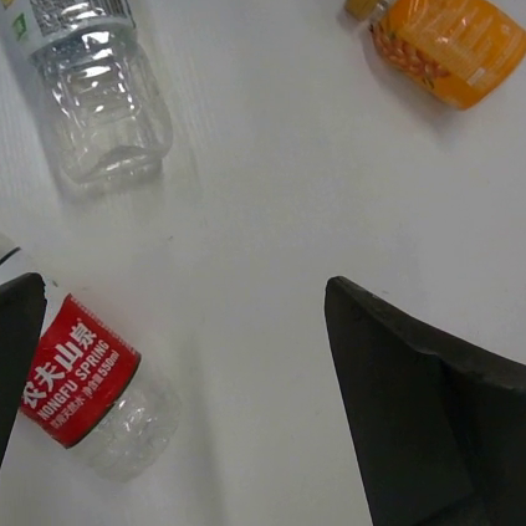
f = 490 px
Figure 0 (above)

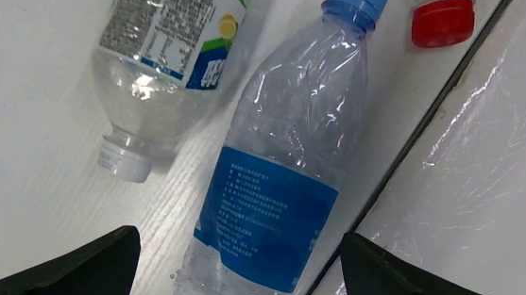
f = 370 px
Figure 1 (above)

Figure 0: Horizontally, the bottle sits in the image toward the right.
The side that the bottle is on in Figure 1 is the left.
